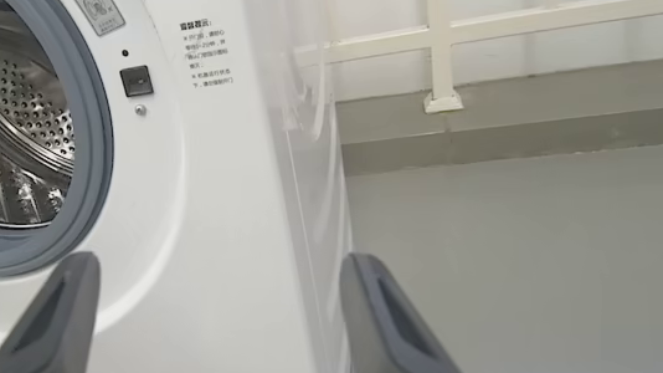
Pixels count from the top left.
point 486,240 z distance from camera: 100.1 cm.
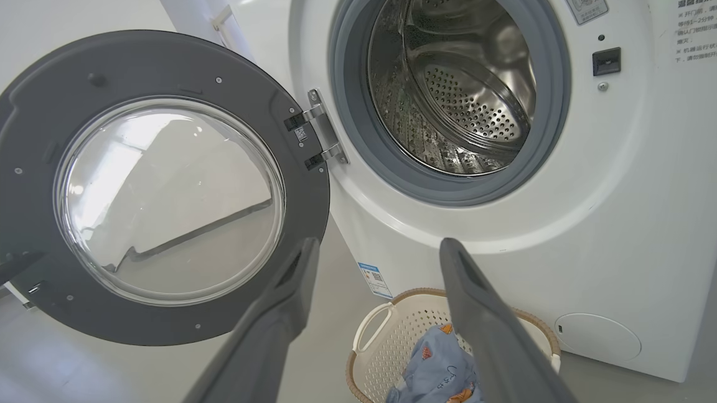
point 593,383 z distance from camera: 42.8 cm.
